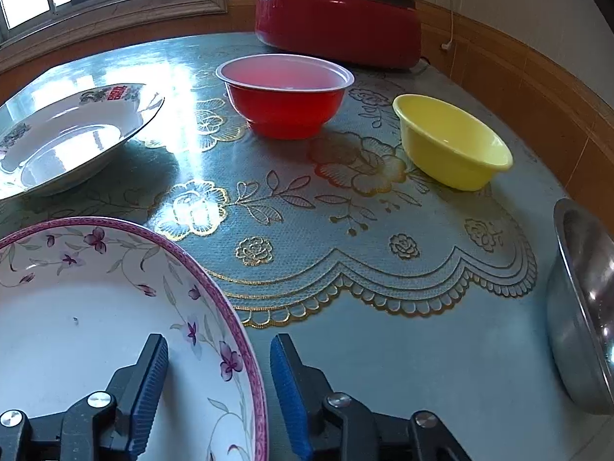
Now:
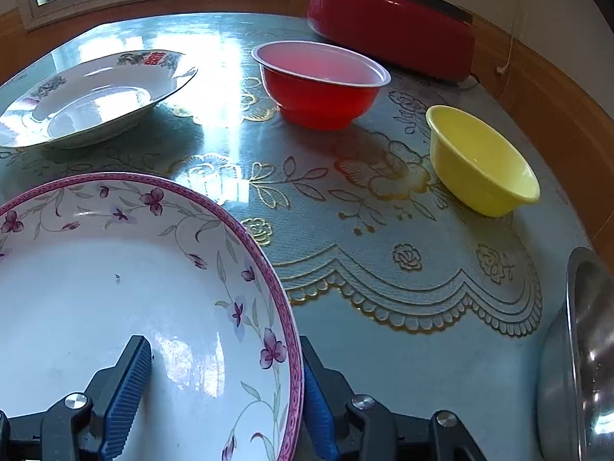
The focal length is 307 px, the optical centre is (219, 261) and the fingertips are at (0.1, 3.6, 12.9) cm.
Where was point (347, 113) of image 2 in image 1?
[318, 118]
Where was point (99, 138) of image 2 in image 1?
[75, 182]
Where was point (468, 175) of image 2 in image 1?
[442, 156]
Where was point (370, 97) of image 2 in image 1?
[337, 99]
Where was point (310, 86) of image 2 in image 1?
[277, 97]
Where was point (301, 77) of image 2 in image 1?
[267, 90]
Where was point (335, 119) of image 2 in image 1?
[306, 126]
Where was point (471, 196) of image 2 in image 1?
[449, 175]
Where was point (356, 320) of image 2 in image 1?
[371, 316]
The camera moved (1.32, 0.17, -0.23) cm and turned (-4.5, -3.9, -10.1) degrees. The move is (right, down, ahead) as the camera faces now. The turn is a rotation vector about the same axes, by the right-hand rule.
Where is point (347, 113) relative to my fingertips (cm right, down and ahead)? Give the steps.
Same point in image 1: (318, 118)
Lens distortion: too large to triangulate
Depth ≈ 20.2 cm
Right of the camera ≈ 10.0 cm
Down from the camera ≈ -11.5 cm
Offset = (right, down, depth) − fingertips = (10.0, -11.5, 20.2) − (0.1, 3.6, 12.9) = (9.9, -15.1, 7.3) cm
If I closed now, would that point be between the fingertips? no
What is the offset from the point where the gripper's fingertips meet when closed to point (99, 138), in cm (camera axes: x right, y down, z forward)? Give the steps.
Same point in image 1: (75, 182)
Lens distortion: too large to triangulate
Depth ≈ 21.9 cm
Right of the camera ≈ -9.7 cm
Down from the camera ≈ -9.9 cm
Offset = (right, down, depth) − fingertips = (-9.7, -9.9, 21.9) − (0.1, 3.6, 12.9) = (-9.8, -13.5, 9.0) cm
If I closed now, would that point be between the fingertips? no
